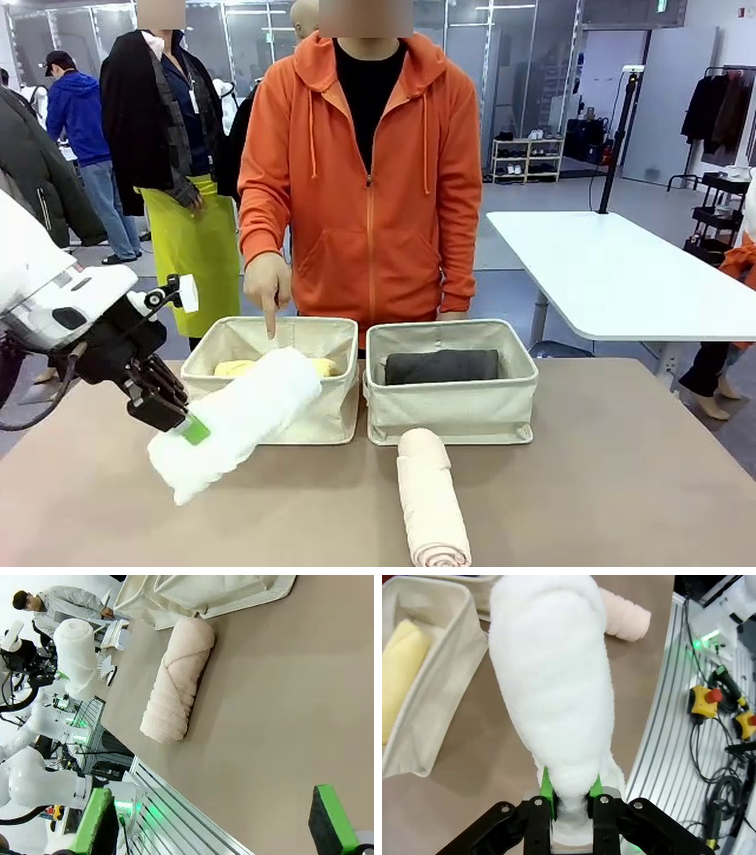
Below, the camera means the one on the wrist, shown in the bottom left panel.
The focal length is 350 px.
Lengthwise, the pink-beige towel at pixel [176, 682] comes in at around 0.21 m.
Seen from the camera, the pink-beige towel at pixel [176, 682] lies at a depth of 0.57 m.
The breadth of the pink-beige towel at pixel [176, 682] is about 0.07 m.
